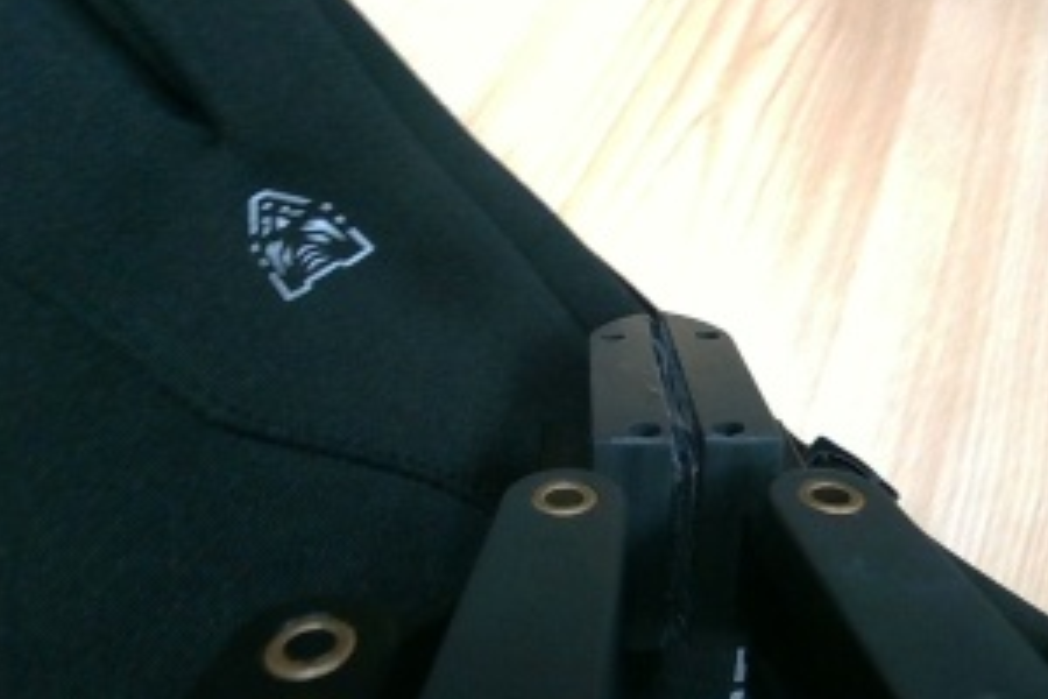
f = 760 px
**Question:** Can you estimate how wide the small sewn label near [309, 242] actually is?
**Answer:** roughly 0.5 in

